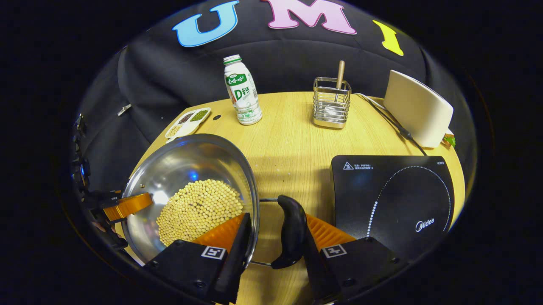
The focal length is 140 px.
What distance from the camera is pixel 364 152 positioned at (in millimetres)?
221

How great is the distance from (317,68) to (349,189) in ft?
1.828

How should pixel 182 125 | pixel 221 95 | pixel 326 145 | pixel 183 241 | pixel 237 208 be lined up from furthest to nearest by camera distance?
1. pixel 221 95
2. pixel 182 125
3. pixel 326 145
4. pixel 237 208
5. pixel 183 241

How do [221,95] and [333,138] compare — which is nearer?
[333,138]

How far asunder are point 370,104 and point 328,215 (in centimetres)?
42.1

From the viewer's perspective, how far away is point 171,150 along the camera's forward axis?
7.73 inches

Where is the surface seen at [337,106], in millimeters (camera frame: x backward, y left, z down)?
(-241, -134, -116)

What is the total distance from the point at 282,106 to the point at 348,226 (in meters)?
0.372

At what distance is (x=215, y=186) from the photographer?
20.5 centimetres

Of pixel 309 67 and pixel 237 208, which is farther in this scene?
pixel 309 67

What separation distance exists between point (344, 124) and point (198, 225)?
350mm

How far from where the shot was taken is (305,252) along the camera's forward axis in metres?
0.073

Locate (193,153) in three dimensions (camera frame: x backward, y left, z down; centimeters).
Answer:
(-20.4, 13.1, -0.6)

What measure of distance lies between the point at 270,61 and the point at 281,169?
509 millimetres

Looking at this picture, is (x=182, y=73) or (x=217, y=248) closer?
(x=217, y=248)

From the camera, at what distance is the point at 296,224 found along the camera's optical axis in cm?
10.3

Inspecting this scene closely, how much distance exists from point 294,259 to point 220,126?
0.377 metres

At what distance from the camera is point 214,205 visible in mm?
183

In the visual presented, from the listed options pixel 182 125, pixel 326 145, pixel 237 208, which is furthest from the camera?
pixel 182 125

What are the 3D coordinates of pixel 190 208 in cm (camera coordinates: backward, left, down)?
(-18.3, 13.4, 9.8)

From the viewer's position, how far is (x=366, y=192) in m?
0.125

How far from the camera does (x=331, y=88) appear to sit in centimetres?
21.7

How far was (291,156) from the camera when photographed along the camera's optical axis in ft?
0.808
